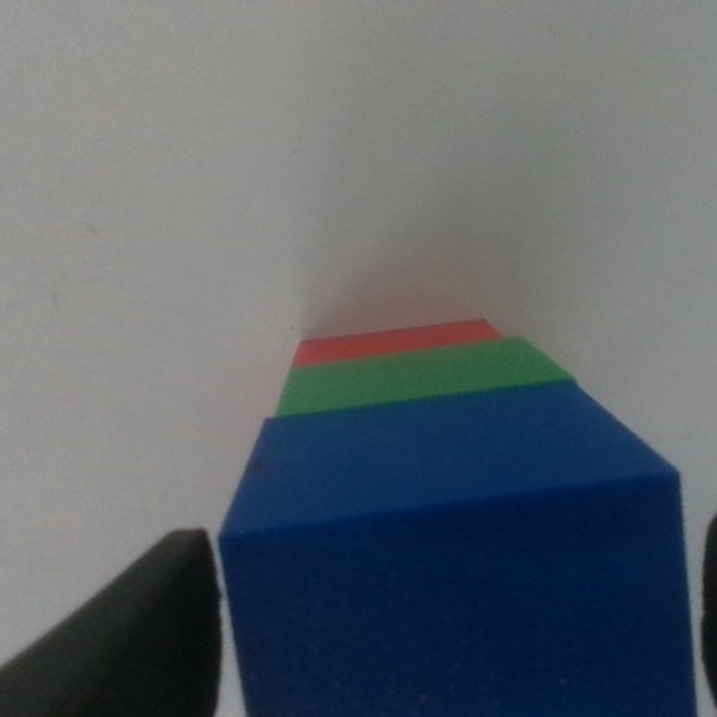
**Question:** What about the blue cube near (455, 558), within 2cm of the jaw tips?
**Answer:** yes

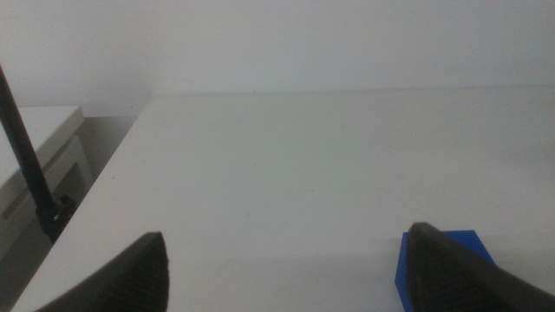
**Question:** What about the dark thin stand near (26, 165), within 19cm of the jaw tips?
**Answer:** no

